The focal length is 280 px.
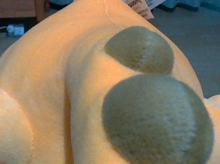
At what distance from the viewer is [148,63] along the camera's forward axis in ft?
0.23

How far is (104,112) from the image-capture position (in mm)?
65

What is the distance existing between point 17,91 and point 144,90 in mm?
84

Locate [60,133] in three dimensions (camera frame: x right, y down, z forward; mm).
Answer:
(-21, 22, 116)

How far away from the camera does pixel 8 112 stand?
12.0 cm

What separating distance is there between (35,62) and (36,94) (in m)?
0.02

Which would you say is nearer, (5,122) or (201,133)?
(201,133)

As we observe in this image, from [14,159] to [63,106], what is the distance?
0.110 ft

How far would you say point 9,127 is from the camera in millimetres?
118

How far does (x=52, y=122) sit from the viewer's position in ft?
0.39

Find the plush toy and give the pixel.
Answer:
(77, 78)

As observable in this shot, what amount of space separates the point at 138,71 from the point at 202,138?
0.02 meters

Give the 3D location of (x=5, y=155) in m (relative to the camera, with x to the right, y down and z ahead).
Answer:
(-0.046, 0.032, 0.118)

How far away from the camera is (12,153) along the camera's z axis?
119 mm

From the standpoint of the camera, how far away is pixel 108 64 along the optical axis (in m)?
0.07

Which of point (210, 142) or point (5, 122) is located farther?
point (5, 122)

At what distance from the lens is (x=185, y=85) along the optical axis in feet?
0.20
